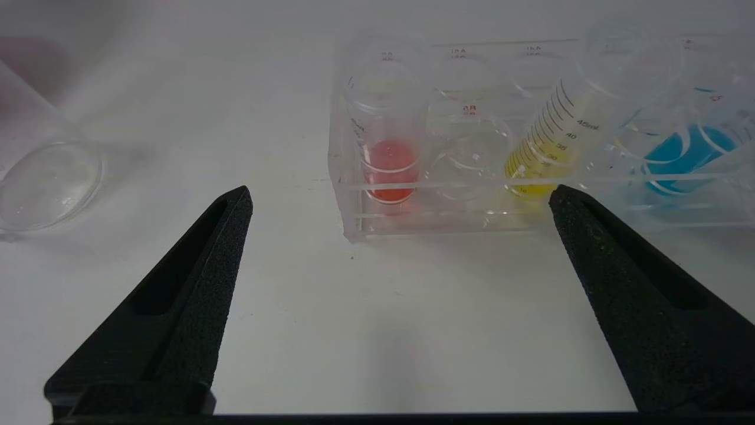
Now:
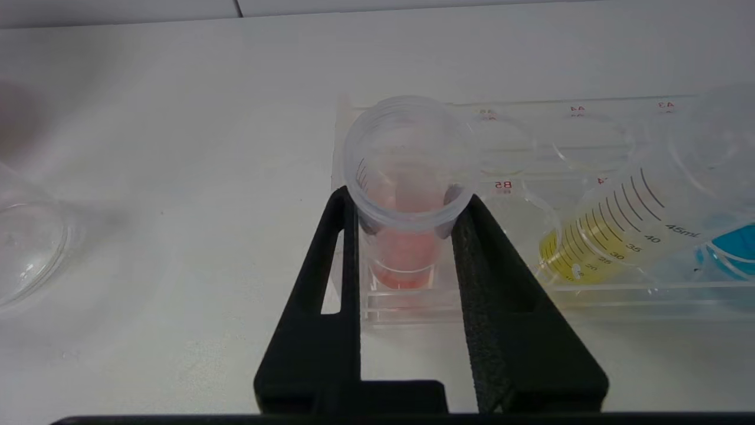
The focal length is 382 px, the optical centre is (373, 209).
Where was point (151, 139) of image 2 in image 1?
[167, 87]
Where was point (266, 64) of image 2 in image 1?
[269, 20]
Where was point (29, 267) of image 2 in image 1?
[71, 195]
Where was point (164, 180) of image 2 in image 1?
[182, 123]
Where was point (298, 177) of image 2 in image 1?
[300, 120]
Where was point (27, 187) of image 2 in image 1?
[61, 129]
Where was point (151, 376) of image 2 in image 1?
hidden
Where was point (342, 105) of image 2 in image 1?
[339, 58]
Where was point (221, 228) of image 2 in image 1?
[235, 162]
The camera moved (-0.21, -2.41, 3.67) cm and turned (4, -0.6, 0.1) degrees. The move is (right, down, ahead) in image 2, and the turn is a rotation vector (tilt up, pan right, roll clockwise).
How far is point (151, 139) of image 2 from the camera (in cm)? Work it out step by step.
In image 1: (167, 87)
Lens distortion: small
Corrected for the turn = (167, 87) rotated by (-4, 0.6, -0.1) degrees = (176, 117)
Parallax in x = 176 - 151 = 25 px
Pixels from centre = 176 - 373 = -197 px
Depth = (focal length · move right - pixels from centre · move ahead) / parallax = (382 · (-0.21) - (-197) · 3.67) / 25 = (-80.22 - (-722.99)) / 25 = 642.77 / 25 = 25.7 cm
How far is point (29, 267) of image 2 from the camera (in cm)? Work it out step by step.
In image 1: (71, 195)
Lens distortion: small
Corrected for the turn = (71, 195) rotated by (-4, 0.6, -0.1) degrees = (77, 222)
Parallax in x = 77 - 29 = 48 px
Pixels from centre = 77 - 373 = -296 px
Depth = (focal length · move right - pixels from centre · move ahead) / parallax = (382 · (-0.21) - (-296) · 3.67) / 48 = (-80.22 - (-1086.32)) / 48 = 1006.1 / 48 = 21.0 cm
